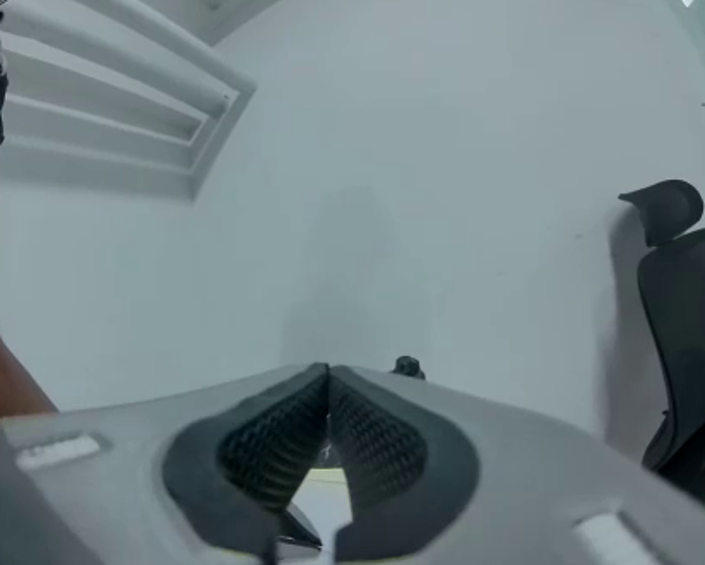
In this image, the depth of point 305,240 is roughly 39.5 inches.
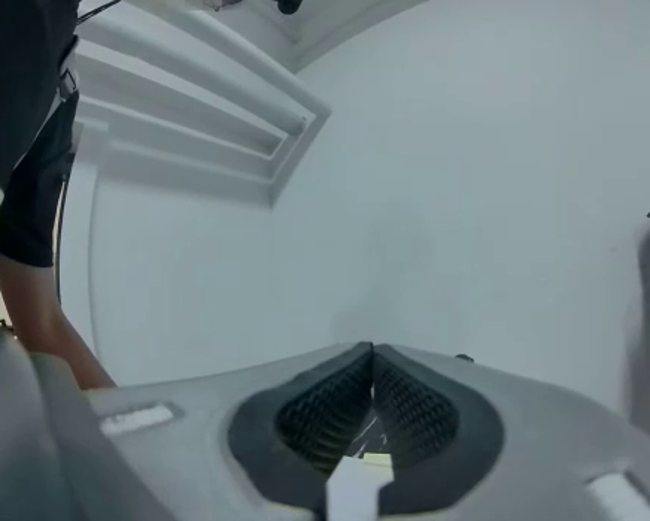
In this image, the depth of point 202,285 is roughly 43.6 inches.
